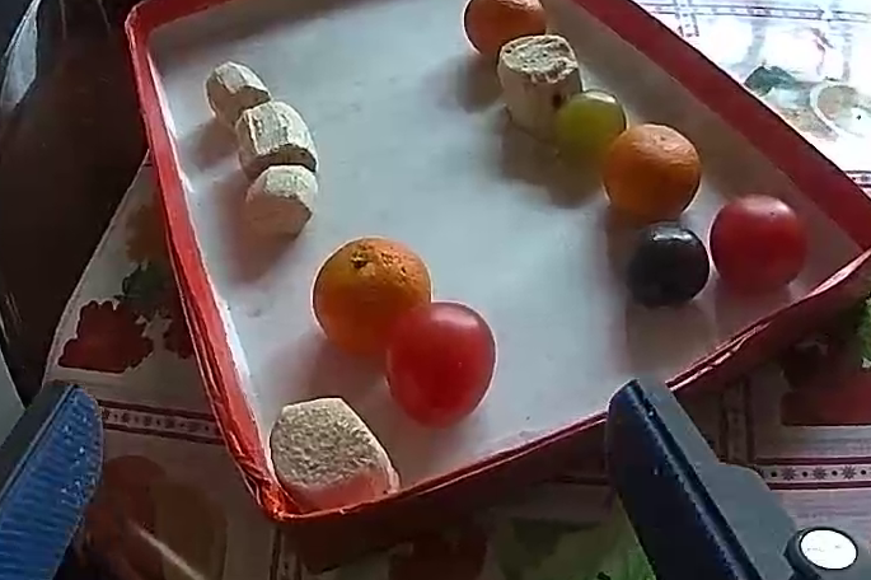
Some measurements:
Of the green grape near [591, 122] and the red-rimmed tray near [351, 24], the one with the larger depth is the red-rimmed tray.
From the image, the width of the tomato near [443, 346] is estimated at 2.9 centimetres.
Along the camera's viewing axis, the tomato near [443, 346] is 20.6 centimetres out.
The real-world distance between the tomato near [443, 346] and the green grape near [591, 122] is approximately 11.5 centimetres.
